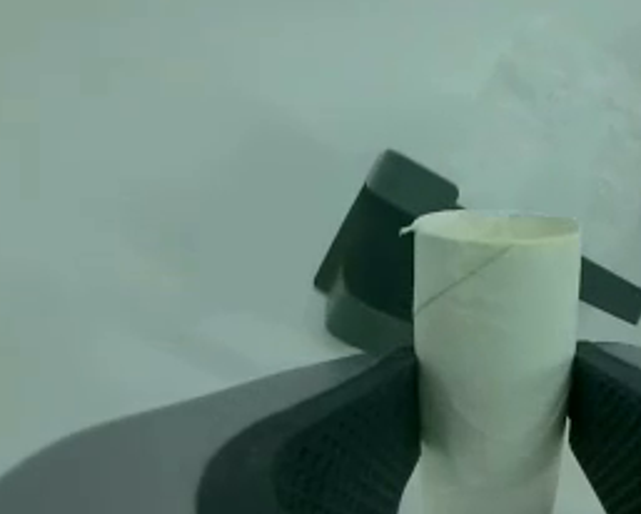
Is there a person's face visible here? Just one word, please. No
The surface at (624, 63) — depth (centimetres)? ~19.7 cm
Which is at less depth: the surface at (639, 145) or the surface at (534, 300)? the surface at (534, 300)
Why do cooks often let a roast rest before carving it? Resting helps the meat hold on to its juices when it is cut.
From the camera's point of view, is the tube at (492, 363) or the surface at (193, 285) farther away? the surface at (193, 285)
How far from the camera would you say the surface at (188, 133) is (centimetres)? ~24.3 cm
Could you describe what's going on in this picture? A pale, hollow cardboard tube stands upright between the two dark, textured fingers of a gripper. Behind it is a dark, angular object with a long straight part sticking out to the right. The background is a plain, pale surface.
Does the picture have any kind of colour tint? Yes, a greenish tint.
